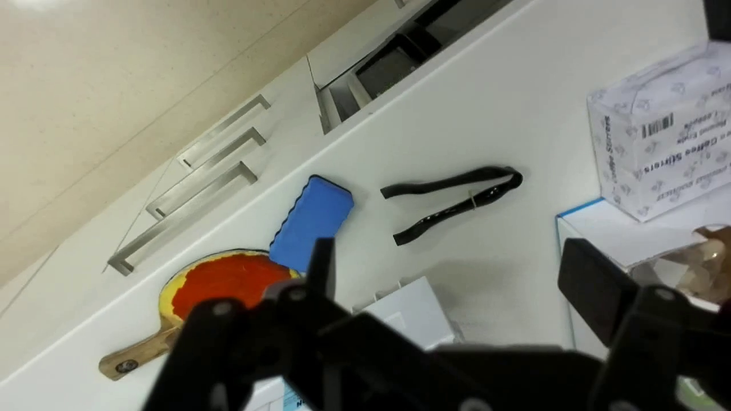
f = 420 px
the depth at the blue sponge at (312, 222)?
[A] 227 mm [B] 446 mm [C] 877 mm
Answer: [B] 446 mm
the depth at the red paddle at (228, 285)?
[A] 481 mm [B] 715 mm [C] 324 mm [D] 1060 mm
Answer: [A] 481 mm
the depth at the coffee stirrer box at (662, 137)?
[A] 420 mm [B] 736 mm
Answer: [A] 420 mm
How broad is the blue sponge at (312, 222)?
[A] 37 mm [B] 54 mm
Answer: [B] 54 mm
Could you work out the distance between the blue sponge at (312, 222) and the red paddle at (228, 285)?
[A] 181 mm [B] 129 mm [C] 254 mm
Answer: [B] 129 mm
